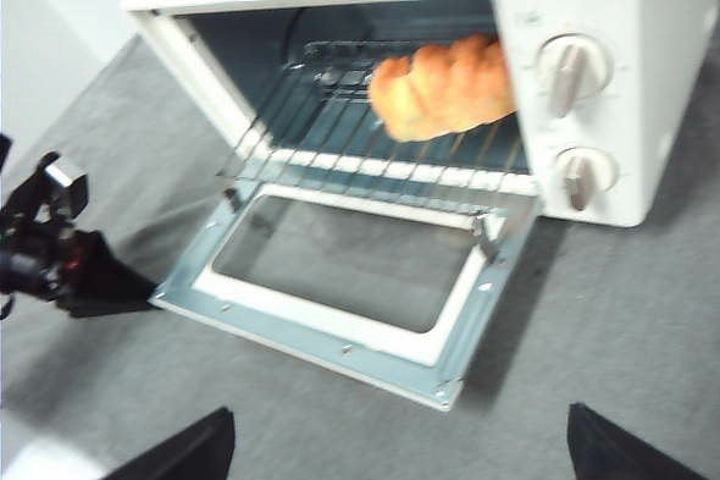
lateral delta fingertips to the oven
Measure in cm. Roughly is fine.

left by 4 cm

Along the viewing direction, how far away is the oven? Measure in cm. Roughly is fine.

about 47 cm

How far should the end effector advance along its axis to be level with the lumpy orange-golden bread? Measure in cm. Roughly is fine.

about 27 cm

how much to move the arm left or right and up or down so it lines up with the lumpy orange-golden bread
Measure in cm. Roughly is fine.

right by 3 cm; up by 7 cm

